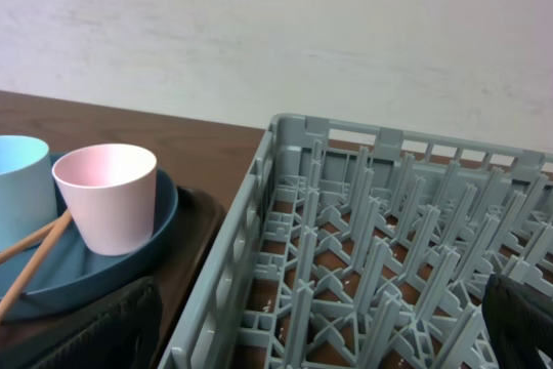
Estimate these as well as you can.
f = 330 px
(1) Which way, right or left, should the light blue plastic cup at <23, 194> be pushed, as seen from the camera, to bring it to the middle of the picture?
A. right
B. left
Solution: A
(2) Which thirds line could the light blue plastic cup at <23, 194> reach without crossing the centre of the frame: left or right?
A. left
B. right
Solution: A
